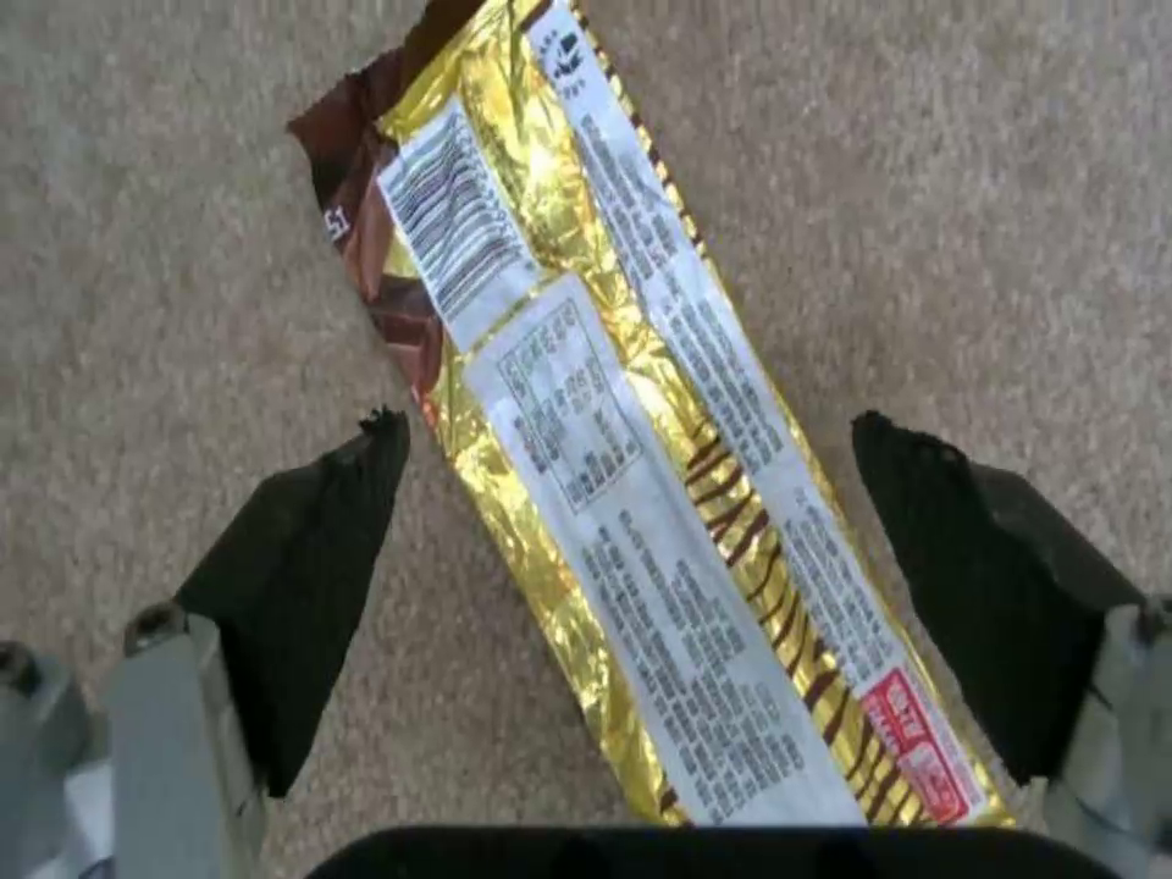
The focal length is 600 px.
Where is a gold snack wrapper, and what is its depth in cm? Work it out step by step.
Location: (510, 227)
Edge pixels: (492, 534), (772, 386)
Span in the image = sqrt((772 - 492)^2 + (534 - 386)^2) = 317 px
Real span ≈ 7.5 cm
Depth = focal length * real span / span in the image = 600 * 7.5 / 317 = 14.2 cm
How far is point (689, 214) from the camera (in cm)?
15.1
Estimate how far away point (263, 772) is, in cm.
8.0
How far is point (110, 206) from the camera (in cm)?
15.2
